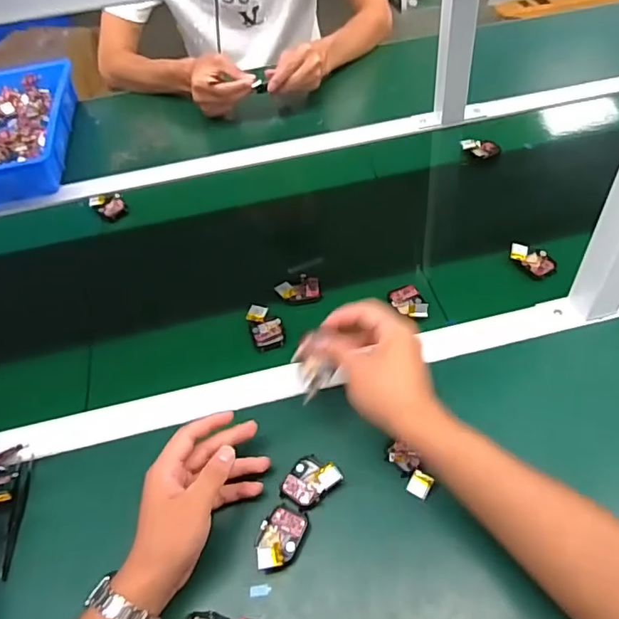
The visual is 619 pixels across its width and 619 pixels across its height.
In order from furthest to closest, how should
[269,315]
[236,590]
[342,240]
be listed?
[342,240], [269,315], [236,590]

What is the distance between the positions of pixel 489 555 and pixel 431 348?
21.7 cm

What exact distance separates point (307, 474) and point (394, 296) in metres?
0.236

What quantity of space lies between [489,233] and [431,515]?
0.564 meters

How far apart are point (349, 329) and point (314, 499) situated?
155 mm

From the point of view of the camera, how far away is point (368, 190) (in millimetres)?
1316

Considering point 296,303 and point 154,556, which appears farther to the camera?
point 296,303

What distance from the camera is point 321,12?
114.0cm

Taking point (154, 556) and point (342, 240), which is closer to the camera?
point (154, 556)

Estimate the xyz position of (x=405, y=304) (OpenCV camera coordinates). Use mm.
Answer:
(112, -4, 596)

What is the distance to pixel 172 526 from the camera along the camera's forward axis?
39.5 centimetres

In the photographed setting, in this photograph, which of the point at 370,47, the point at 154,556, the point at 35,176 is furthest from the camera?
the point at 370,47

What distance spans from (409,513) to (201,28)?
0.990m

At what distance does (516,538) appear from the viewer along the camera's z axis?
0.368 meters

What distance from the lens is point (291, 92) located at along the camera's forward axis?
2.943ft

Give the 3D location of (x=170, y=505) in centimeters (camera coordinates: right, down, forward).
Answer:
(-10.6, 15.2, 40.2)

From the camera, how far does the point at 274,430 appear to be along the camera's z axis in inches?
19.66

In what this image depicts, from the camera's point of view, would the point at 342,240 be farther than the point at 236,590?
Yes

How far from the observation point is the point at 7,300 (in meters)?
1.277

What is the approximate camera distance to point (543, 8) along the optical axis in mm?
2201

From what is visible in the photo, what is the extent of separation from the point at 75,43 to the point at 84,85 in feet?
0.621

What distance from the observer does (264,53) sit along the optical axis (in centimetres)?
112.0

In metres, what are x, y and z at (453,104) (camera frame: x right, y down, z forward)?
(0.227, -0.318, 0.812)
